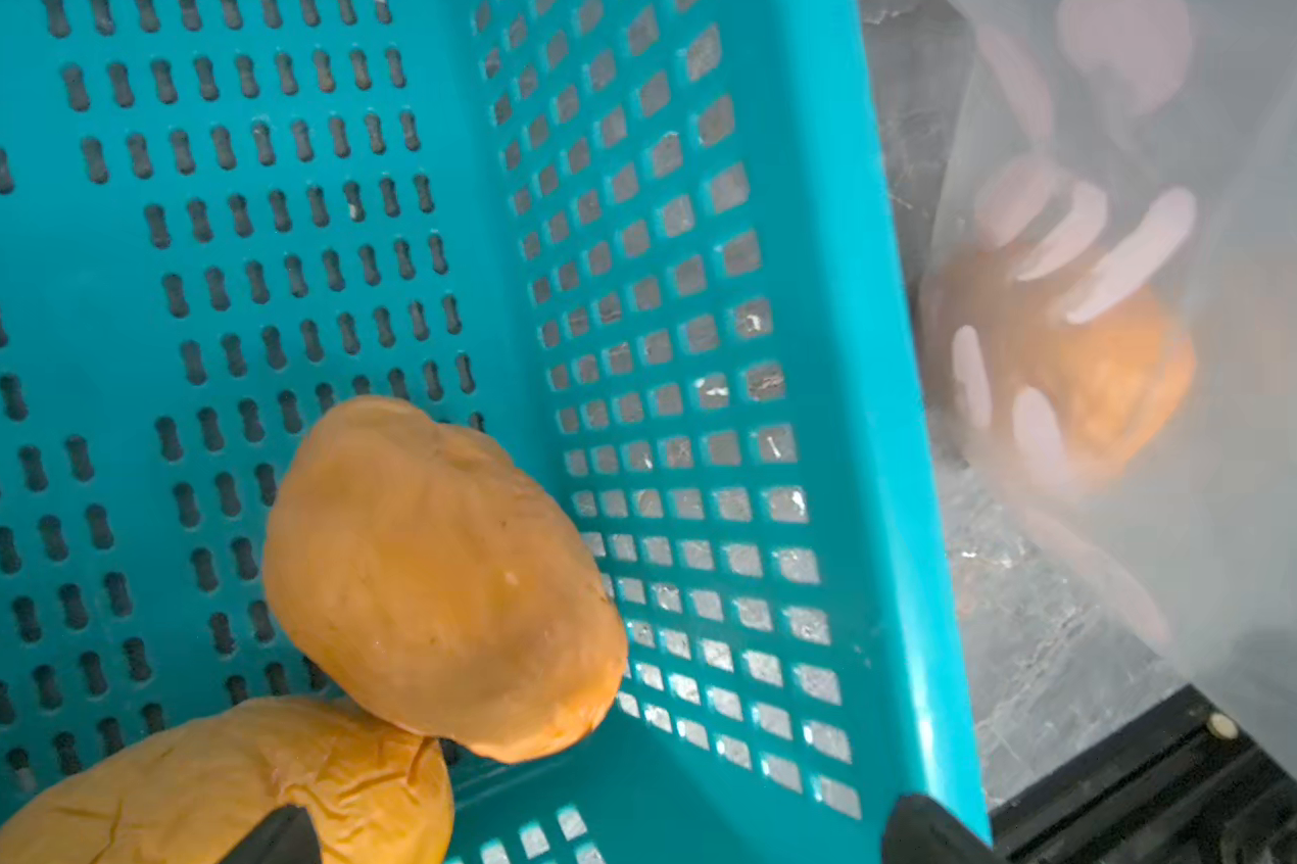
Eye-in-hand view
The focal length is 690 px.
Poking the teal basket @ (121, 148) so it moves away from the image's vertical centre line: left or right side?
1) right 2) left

1

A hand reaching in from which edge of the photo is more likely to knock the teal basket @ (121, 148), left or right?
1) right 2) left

2

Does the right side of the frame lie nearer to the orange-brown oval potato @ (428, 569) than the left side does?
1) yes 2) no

2

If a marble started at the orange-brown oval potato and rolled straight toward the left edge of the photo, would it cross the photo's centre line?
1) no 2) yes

1

